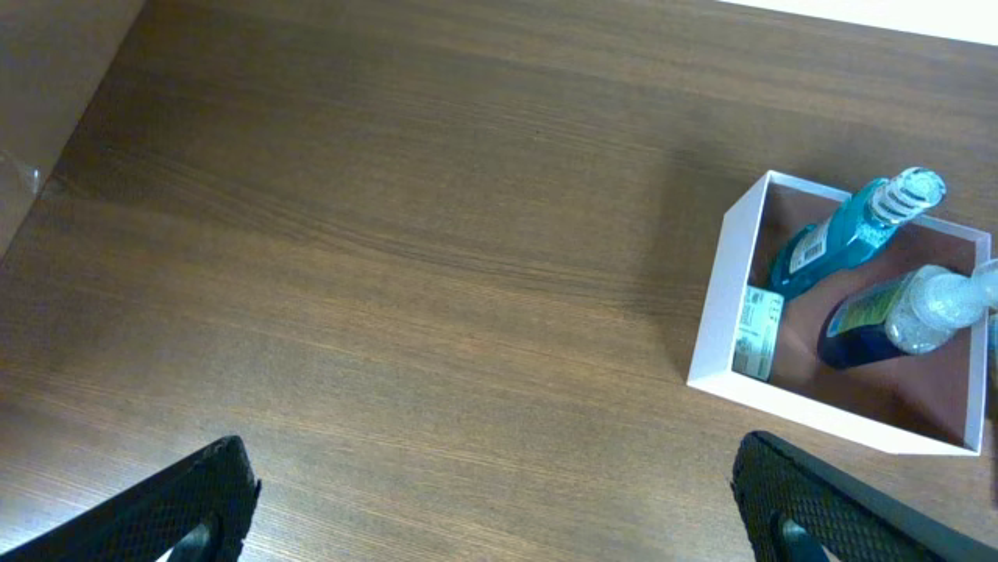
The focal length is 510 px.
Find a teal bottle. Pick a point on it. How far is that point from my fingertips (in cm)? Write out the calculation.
Where the fingertips would meet: at (498, 461), depth: about 9.5 cm
Teal bottle: at (839, 242), depth: about 40.5 cm
Ahead = object depth - fingertip depth = 40.5 - 9.5 = 31.0 cm
Right of the fingertips: about 27.2 cm
Down from the fingertips: about -6.6 cm
Distance = sqrt(ahead^2 + right^2 + down^2) = sqrt(31.0^2 + 27.2^2 + (-6.6)^2) = 41.8 cm
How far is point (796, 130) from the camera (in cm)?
56.8
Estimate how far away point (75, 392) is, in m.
0.480
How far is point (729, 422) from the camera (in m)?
0.470
